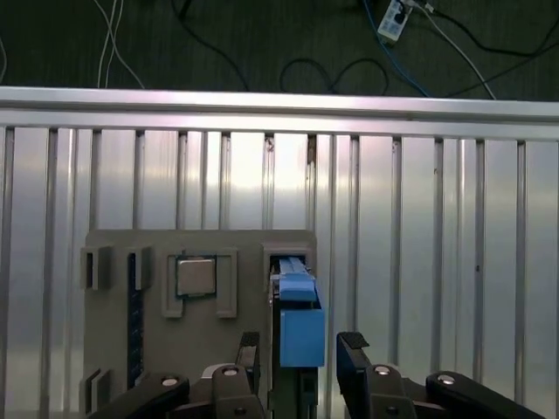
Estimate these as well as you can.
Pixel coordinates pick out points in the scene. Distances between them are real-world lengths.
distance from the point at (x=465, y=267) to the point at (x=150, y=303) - 29.3cm.
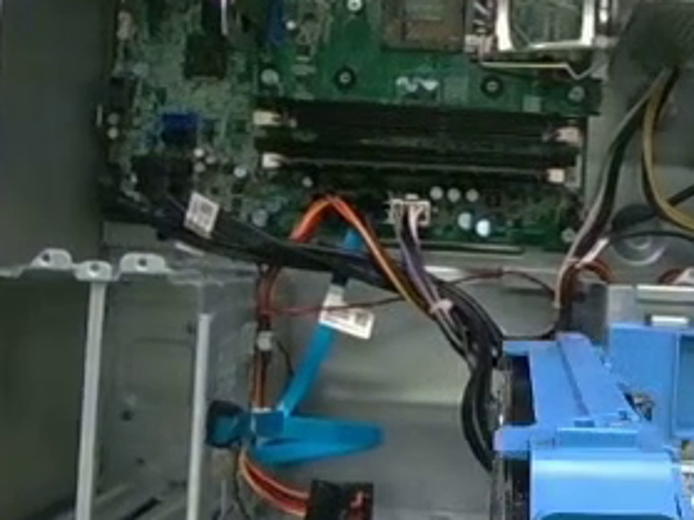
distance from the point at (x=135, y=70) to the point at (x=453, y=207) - 17.7cm.
